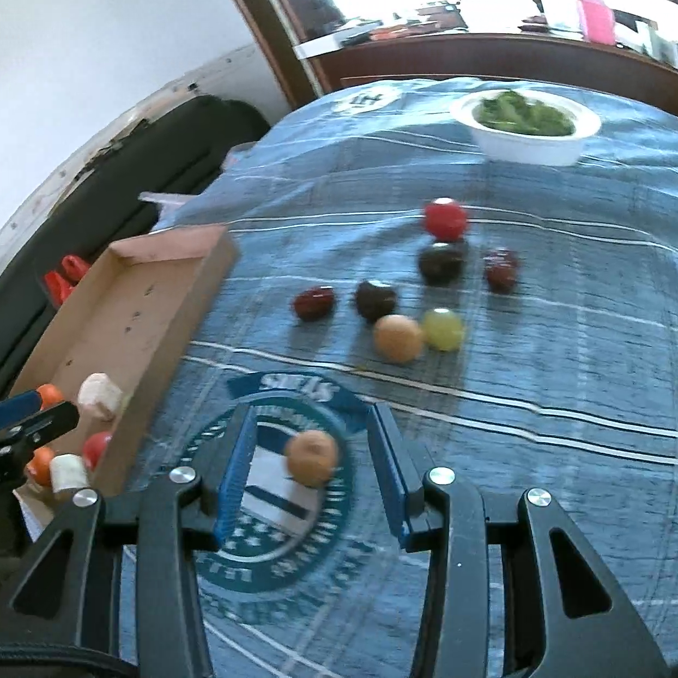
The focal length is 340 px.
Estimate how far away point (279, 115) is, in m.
1.369
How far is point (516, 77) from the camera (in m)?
0.475
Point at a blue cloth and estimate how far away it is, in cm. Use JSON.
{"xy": [560, 351], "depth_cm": 14.5}
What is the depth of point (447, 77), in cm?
61.4
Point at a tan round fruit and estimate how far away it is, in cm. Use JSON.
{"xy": [313, 458], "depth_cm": 14.6}
